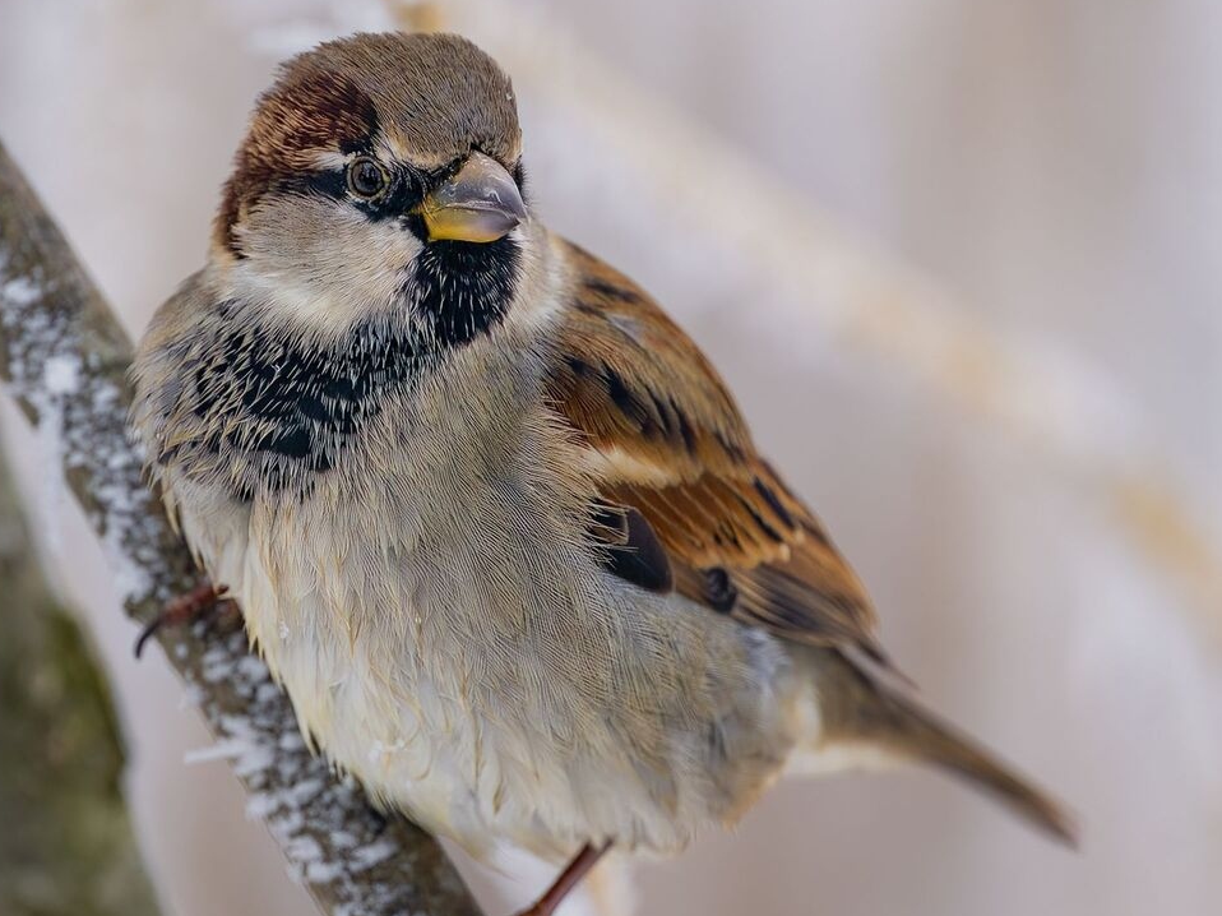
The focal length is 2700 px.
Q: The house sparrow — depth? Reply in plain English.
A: The camera's distance to the house sparrow comes out to 0.280 meters.
